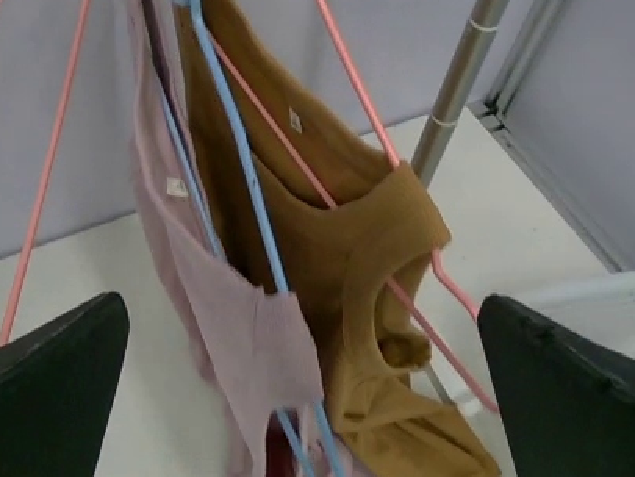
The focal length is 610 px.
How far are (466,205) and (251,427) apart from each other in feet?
1.658

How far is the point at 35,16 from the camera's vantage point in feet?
1.470

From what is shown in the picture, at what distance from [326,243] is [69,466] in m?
0.243

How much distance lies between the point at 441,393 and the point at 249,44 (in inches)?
15.74

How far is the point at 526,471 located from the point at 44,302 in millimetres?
598

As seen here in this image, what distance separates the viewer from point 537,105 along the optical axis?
2.811 ft

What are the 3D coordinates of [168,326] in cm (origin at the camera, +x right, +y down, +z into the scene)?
(-15.4, 9.0, 62.9)

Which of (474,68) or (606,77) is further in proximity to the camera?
(606,77)

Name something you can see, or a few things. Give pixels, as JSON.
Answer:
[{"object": "pink hanger", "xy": [360, 86]}, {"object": "blue hanger", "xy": [257, 199]}]

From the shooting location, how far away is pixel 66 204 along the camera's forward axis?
63.1 centimetres

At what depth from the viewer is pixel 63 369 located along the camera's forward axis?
11.2 cm

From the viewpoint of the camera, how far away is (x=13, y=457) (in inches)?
3.71

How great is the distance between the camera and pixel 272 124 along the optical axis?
37.4 cm

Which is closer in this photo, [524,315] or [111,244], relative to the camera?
[524,315]

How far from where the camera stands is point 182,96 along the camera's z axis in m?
0.401

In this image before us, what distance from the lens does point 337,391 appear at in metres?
0.446

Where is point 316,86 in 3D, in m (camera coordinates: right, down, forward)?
(-0.001, -0.171, 0.686)

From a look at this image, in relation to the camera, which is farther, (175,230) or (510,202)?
(510,202)
